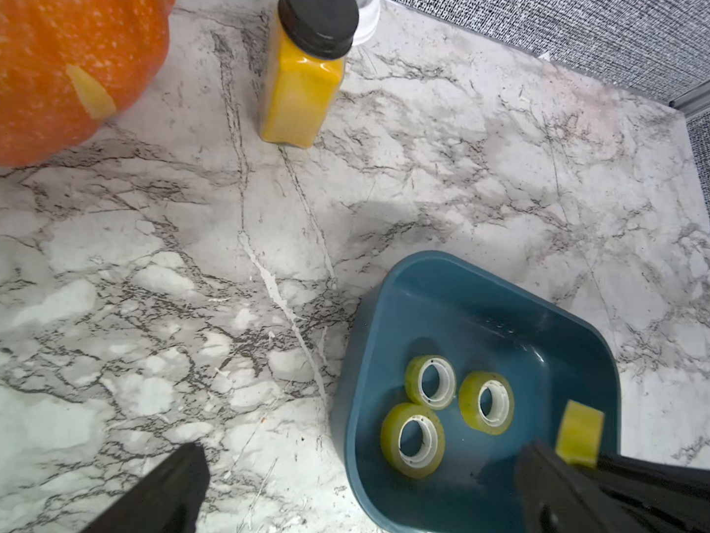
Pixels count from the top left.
What's the camera depth reading for the pumpkin at (3, 63)? Reply in plain English. Answer: Estimated at 0.121 m.
How far away from the viewer does the yellow bottle at (303, 87) sit? Reply in plain English. Answer: It's 0.200 m away.
How far off is the tape at (581, 430) from whoever took this picture? Reply in plain English. Answer: Estimated at 0.173 m.
State how much farther from the camera the surface at (355, 294) is than the surface at (118, 238). Reply in plain English. Answer: by 0.060 m
What's the as-the-crow-flies distance from the tape at (581, 430) to the pumpkin at (3, 63)? Reply in plain English. Answer: Estimated: 0.294 m.
Depth to the surface at (244, 246), please. Reply in plain English. Answer: The camera is 0.237 m from the surface at (244, 246).
What's the depth of the surface at (700, 278) in this frame? Reply in plain English. Answer: The camera is 0.503 m from the surface at (700, 278).
Tell me the distance from the camera to the surface at (351, 437). Reply in plain English. Answer: Close to 0.179 m.
